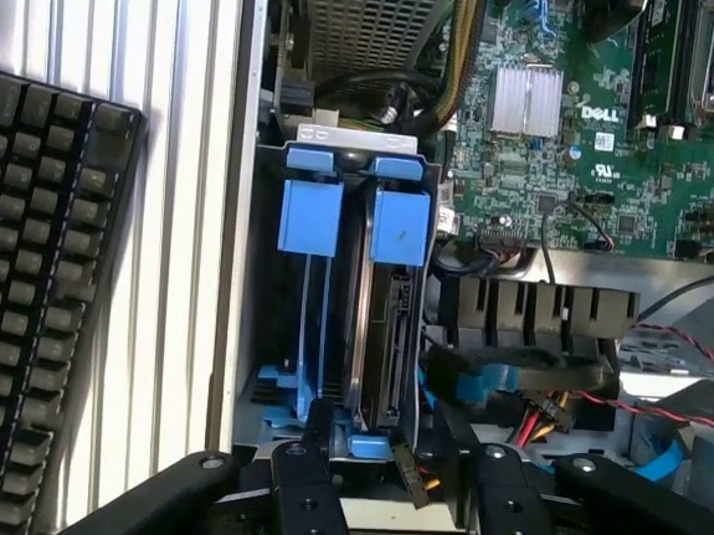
distance from camera to the disk @ 386,334 (inches): 8
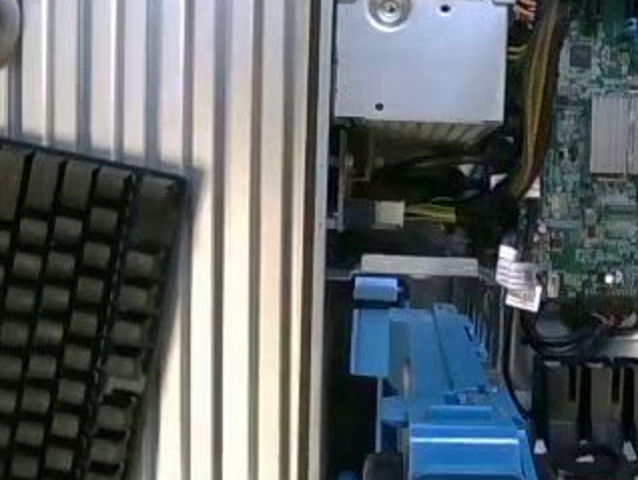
distance from camera to pixel 169,187 (inches): 18
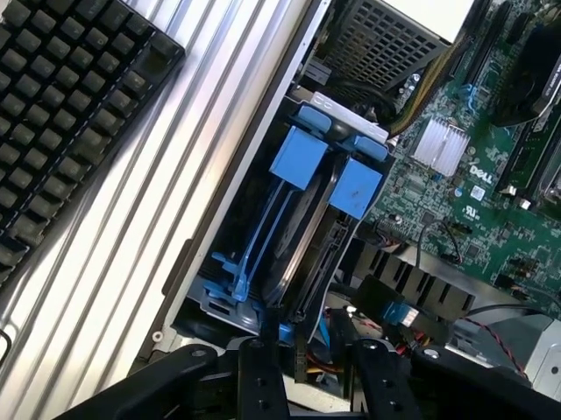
distance from camera to the disk @ 296,229 (inches): 8
